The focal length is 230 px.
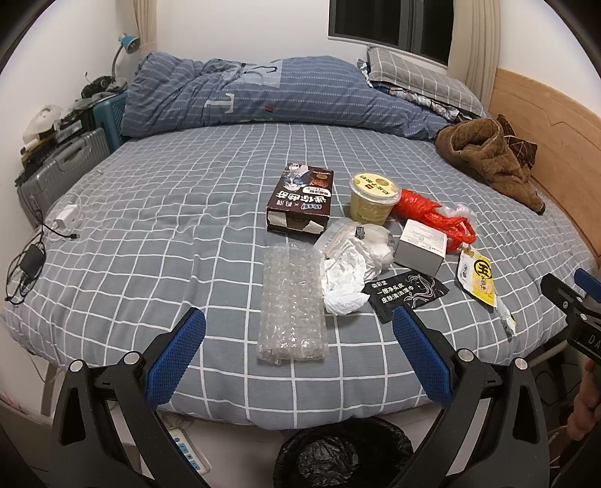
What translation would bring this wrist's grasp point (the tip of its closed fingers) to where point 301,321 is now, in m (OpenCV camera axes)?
(0.003, 0.042, 0.096)

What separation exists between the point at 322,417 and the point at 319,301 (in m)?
0.131

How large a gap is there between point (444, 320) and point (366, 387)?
13.0 cm

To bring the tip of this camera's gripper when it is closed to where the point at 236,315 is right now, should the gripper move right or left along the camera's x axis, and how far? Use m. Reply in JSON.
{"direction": "left", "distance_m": 0.068}

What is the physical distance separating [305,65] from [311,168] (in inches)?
28.14

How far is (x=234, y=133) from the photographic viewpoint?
761mm

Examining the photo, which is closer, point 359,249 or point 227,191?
point 359,249

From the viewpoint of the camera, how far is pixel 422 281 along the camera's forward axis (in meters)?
0.286

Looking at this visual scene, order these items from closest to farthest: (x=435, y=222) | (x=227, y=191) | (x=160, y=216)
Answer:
(x=435, y=222)
(x=160, y=216)
(x=227, y=191)

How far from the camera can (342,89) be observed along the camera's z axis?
755 mm

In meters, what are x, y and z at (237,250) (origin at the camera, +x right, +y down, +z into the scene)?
(-0.084, 0.006, 0.313)

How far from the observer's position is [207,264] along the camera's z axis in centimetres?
29.0

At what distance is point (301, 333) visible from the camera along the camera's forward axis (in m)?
0.217

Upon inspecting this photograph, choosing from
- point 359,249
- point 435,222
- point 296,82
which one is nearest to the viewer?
point 359,249

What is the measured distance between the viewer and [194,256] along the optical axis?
0.296 meters

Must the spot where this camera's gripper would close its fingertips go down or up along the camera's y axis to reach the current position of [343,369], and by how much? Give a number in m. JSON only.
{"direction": "down", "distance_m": 0.091}

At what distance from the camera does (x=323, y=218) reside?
31.9 centimetres

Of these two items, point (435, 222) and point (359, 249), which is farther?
point (435, 222)

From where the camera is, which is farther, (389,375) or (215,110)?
(215,110)

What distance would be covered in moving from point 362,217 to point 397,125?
73.6cm

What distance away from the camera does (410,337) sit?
3.58 inches

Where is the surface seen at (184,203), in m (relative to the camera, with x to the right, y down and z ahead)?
(-0.214, -0.082, 0.396)

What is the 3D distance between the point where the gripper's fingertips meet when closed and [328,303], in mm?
98

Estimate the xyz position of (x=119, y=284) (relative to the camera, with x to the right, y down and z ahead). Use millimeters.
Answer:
(-253, 53, 252)

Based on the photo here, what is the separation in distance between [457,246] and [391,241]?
13.3 centimetres

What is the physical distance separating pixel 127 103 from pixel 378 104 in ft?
3.430

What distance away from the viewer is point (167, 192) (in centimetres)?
43.0
